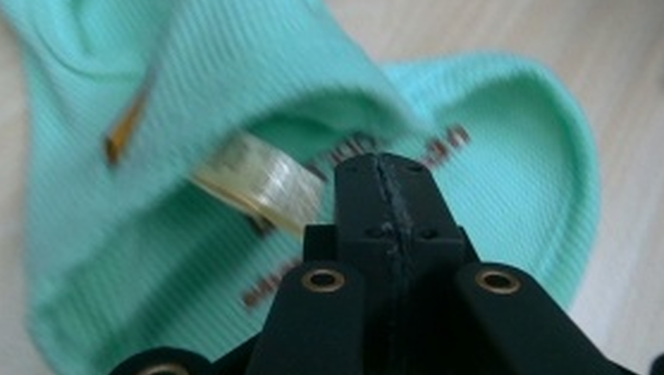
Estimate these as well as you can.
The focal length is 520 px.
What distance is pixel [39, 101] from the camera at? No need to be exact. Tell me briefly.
In camera coordinates, pixel [39, 101] has a depth of 16 centimetres.
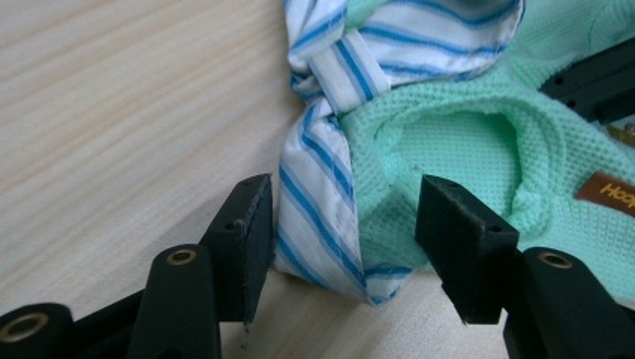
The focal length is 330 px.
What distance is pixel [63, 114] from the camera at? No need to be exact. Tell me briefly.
In camera coordinates, pixel [63, 114] has a depth of 12 centimetres.
